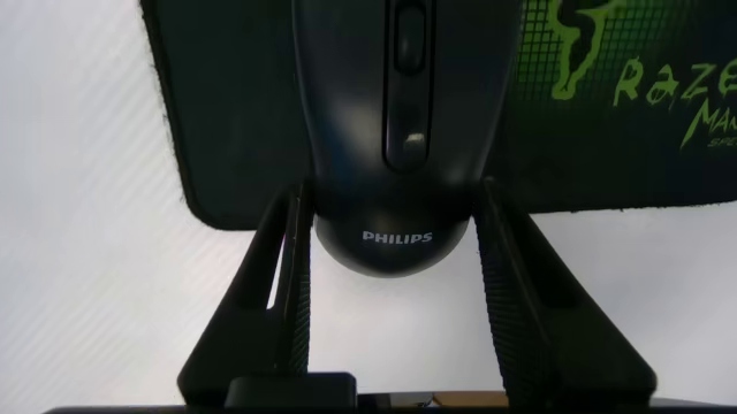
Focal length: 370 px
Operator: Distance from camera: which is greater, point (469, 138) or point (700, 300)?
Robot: point (700, 300)
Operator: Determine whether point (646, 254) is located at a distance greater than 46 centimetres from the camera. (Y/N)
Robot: N
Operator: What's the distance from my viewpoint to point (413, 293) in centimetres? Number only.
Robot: 19.5
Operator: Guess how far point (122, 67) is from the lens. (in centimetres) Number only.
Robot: 13.7
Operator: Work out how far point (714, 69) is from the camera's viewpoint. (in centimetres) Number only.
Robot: 15.4
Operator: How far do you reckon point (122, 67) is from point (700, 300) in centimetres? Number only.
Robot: 31.2
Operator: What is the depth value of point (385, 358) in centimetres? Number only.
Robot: 21.4
